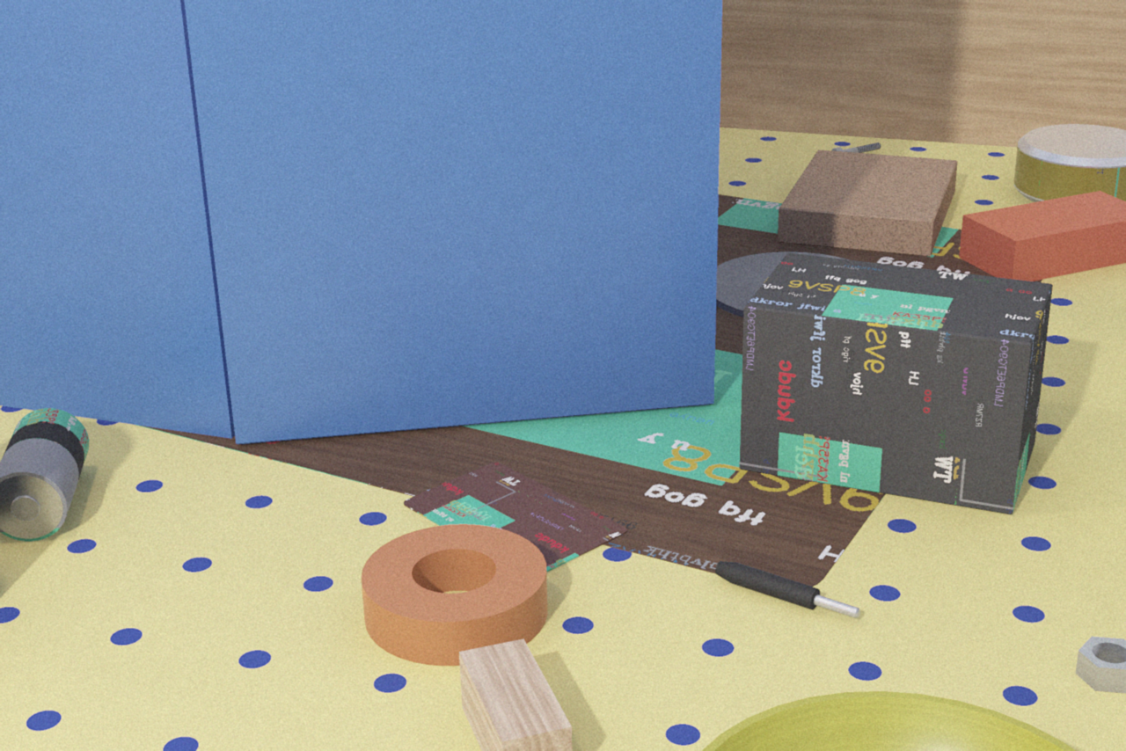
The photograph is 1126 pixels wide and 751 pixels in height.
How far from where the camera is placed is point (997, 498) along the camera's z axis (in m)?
0.681

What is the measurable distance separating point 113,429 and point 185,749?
25.9cm

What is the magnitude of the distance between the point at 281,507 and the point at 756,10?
781 mm

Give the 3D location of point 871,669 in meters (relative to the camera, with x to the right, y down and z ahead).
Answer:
(0.111, 0.106, 0.584)

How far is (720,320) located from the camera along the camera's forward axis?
2.882ft

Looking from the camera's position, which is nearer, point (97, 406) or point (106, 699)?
point (106, 699)

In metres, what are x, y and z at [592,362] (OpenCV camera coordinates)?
(0.014, -0.006, 0.760)

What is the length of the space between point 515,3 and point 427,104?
0.057m

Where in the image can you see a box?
[894, 379]

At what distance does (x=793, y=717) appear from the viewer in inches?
19.84

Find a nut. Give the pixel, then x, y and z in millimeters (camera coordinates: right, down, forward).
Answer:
(1103, 664), at (188, 101, 567)

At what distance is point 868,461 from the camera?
0.697 meters

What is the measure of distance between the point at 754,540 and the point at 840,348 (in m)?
0.088

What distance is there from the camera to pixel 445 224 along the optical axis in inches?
28.40

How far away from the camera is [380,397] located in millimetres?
751

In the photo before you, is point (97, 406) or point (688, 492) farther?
point (97, 406)

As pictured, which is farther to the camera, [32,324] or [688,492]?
[32,324]

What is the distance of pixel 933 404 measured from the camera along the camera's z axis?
2.213 ft

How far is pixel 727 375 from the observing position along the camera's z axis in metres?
0.814
